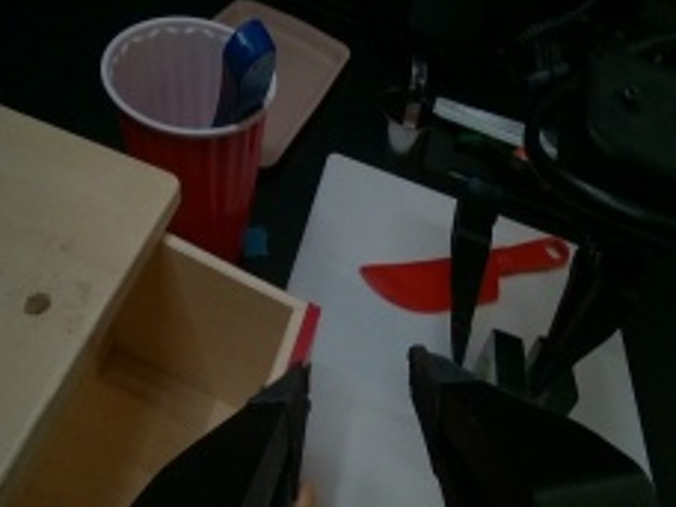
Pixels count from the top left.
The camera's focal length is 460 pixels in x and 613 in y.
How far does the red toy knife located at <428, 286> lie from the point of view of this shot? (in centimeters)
Around 35.8 centimeters.

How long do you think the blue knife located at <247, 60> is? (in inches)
Around 1.9 inches.

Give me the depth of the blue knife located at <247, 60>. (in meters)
Around 0.206 meters.

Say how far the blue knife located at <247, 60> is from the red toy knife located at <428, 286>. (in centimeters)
Around 19.9 centimeters.

